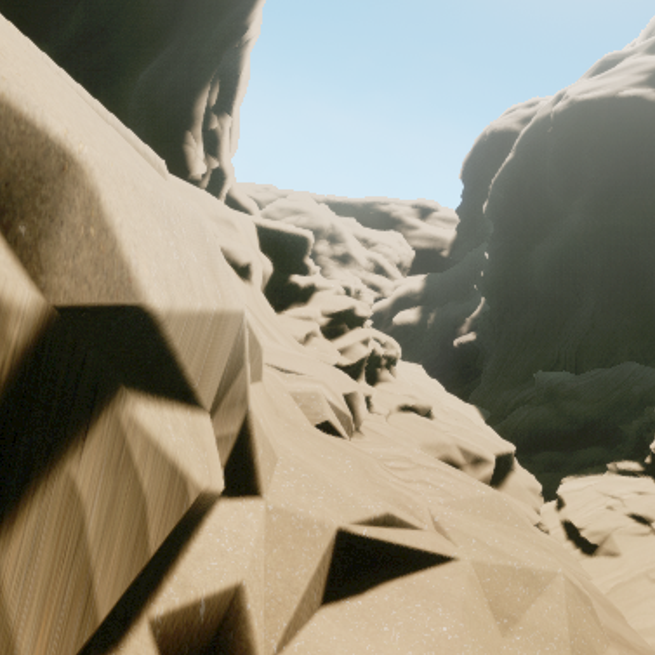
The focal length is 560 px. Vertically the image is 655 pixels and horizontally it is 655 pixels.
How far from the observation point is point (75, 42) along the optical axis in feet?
55.1

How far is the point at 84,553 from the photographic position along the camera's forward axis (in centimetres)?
123

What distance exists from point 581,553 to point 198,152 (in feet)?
71.2

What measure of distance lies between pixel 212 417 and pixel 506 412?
40.4 m

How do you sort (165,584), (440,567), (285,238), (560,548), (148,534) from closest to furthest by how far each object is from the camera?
1. (148,534)
2. (165,584)
3. (440,567)
4. (560,548)
5. (285,238)

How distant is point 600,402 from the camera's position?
1056 inches

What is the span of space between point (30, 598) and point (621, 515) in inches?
774

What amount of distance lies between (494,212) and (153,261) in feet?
194

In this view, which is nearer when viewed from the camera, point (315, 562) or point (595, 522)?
point (315, 562)

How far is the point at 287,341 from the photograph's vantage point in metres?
9.03

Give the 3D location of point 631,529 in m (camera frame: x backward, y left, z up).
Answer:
(-16.62, -9.26, -6.04)

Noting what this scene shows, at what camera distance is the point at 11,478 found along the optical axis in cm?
98

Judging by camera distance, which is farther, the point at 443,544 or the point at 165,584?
the point at 443,544

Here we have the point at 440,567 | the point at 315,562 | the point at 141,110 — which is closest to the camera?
the point at 315,562

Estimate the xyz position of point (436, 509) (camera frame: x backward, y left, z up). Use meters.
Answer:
(-3.83, -0.75, -1.18)

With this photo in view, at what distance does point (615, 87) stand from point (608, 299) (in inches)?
666

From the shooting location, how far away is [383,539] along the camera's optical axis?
2.92 meters

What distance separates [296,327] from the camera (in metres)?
10.6

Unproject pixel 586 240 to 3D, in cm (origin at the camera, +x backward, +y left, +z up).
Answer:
(-3821, -1918, 640)

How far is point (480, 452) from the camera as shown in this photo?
40.0 feet

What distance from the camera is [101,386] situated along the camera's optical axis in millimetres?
1134

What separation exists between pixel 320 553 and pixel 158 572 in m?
0.90

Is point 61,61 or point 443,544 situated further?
point 61,61
